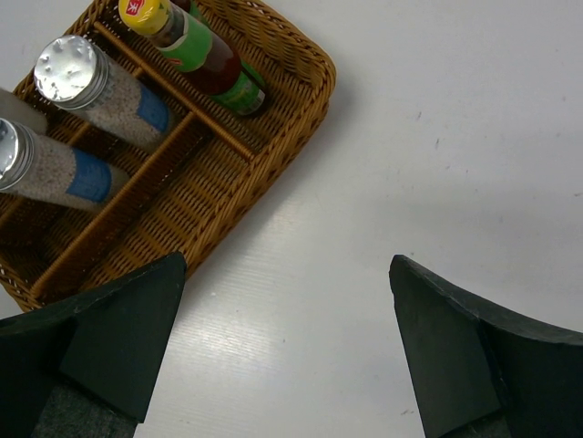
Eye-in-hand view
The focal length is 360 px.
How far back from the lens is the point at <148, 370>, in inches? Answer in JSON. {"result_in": 4.5}
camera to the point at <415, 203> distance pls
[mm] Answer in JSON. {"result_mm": 379}
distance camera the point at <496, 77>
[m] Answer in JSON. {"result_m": 0.386}
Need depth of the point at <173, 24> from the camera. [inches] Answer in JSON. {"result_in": 9.8}
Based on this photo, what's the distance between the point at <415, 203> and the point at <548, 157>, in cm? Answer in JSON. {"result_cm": 14.3}
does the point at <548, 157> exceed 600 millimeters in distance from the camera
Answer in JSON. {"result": false}
